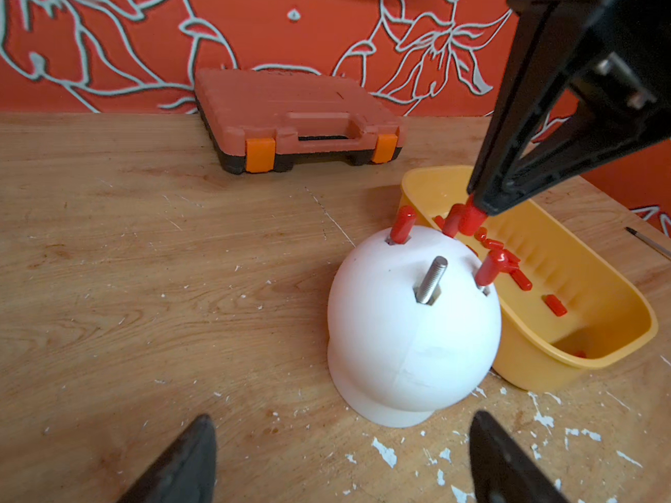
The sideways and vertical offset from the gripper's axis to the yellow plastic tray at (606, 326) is 10.3 inches right and 5.5 inches down.
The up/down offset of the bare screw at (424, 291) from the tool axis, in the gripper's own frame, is 0.9 inches down.
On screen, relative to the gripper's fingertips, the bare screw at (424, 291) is higher.
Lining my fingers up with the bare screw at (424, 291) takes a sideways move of 1.8 inches right.
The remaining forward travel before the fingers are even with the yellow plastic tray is 7.9 inches.
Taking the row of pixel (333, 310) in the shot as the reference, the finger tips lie below it.
